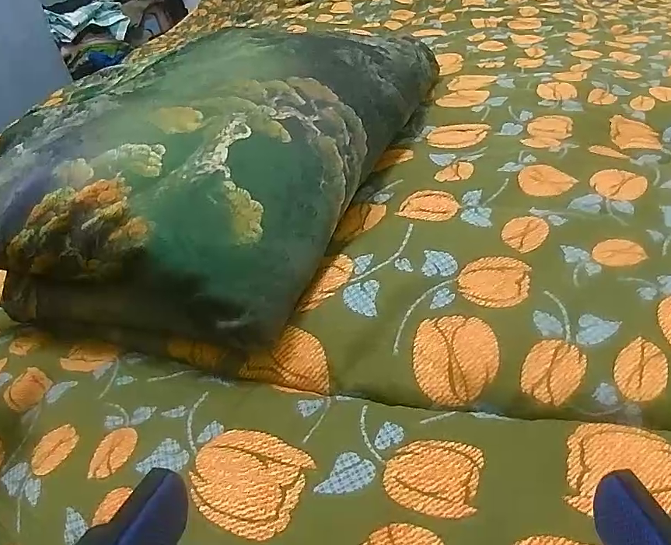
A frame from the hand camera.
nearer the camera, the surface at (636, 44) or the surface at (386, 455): The surface at (386, 455).
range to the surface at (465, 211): 26.0 centimetres.
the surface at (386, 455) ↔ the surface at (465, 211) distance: 15.3 centimetres.
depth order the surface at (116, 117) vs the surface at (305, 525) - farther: The surface at (116, 117).
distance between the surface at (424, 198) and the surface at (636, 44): 44.1 centimetres.
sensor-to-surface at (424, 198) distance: 28.2 centimetres.
